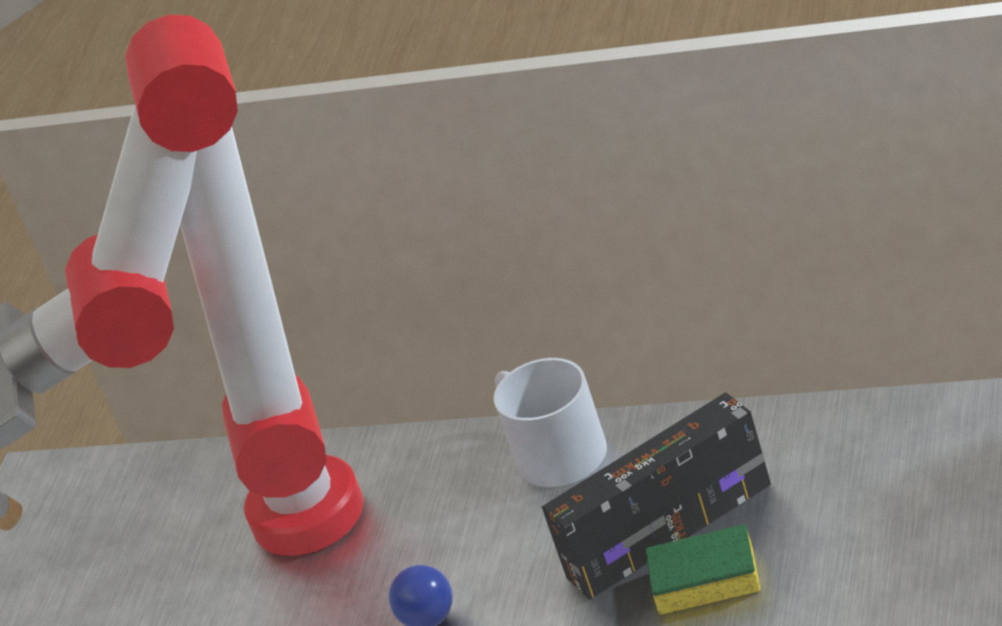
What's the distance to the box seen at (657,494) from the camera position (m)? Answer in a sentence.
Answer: The depth is 2.39 m.
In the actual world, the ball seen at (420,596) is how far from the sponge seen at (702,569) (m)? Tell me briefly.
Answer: About 0.25 m apart.
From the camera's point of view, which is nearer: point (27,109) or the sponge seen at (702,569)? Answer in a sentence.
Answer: The sponge seen at (702,569) is nearer the lens.
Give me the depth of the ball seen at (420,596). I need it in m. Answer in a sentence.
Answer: It's roughly 2.39 m from the lens.
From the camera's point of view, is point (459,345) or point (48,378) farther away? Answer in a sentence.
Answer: Point (459,345), it's more distant.
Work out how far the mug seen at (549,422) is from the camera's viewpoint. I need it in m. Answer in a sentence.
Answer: It's about 2.49 m away.
